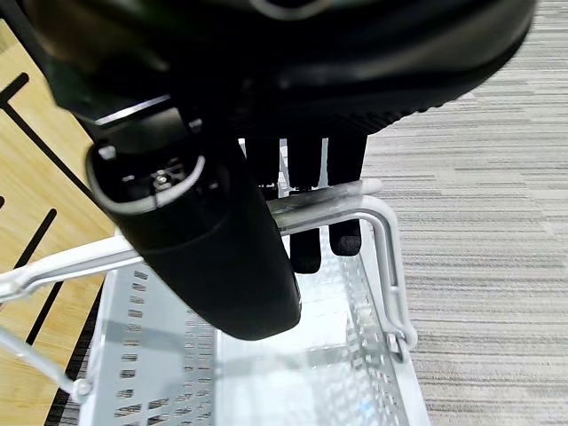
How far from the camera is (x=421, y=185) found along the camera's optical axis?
0.812 meters

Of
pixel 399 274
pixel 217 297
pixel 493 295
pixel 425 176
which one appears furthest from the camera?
pixel 425 176

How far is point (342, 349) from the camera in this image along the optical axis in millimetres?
352

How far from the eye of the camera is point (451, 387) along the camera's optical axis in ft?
1.665

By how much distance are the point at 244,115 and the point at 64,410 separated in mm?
756

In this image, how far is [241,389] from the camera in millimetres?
341

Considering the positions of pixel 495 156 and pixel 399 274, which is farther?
pixel 495 156

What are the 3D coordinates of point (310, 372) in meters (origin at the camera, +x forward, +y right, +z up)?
(0.343, 0.036, -0.193)

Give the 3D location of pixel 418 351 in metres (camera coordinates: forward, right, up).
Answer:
(0.551, 0.281, -0.266)

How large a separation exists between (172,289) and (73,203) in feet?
2.186

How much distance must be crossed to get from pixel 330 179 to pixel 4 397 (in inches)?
25.12

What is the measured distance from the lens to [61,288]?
550mm

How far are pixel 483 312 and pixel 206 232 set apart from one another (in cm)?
71.2

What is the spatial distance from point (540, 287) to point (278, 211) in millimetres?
772

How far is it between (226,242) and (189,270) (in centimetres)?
1.2

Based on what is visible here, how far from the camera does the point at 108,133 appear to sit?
0.189 feet

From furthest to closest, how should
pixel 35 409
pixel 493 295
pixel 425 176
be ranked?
1. pixel 425 176
2. pixel 493 295
3. pixel 35 409

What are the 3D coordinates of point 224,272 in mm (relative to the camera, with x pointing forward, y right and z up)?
(71, -16, -14)

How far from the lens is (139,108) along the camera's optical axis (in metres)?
0.055

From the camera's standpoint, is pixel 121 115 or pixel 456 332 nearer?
pixel 121 115

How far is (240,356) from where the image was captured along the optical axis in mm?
363

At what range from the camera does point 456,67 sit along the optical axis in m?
0.053

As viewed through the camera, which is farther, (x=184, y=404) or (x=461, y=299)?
(x=461, y=299)
